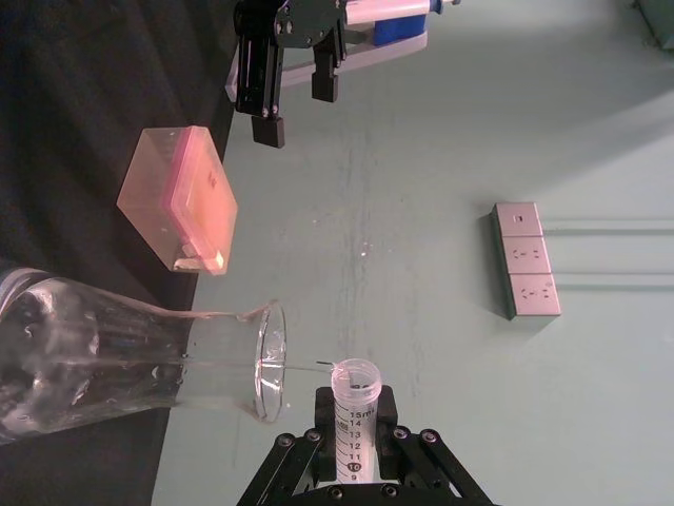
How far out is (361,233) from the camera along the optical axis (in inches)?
35.05

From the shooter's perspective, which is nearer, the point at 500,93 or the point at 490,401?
the point at 490,401

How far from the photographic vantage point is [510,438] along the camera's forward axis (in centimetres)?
70.3

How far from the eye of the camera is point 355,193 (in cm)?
93.7

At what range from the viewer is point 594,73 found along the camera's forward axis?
109.1 centimetres

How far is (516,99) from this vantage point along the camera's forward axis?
1.057m

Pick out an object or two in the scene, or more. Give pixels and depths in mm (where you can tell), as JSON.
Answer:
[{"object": "beaker", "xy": [117, 359]}, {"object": "test tube", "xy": [355, 405], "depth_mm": 141}]

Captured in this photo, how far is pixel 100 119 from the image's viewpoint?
28.4cm

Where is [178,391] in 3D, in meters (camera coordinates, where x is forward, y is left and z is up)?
(0.140, 0.053, -0.047)

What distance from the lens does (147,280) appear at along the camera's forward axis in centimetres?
35.8

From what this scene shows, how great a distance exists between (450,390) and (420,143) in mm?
571

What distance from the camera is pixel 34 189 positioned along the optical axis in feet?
0.745

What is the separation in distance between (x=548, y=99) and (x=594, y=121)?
0.124 metres

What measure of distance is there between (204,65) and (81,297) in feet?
1.320

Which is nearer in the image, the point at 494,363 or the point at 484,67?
the point at 494,363

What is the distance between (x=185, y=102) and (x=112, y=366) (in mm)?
350

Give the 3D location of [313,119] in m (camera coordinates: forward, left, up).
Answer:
(1.041, 0.056, 0.337)

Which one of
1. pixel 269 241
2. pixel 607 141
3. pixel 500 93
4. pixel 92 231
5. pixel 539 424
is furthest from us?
pixel 500 93
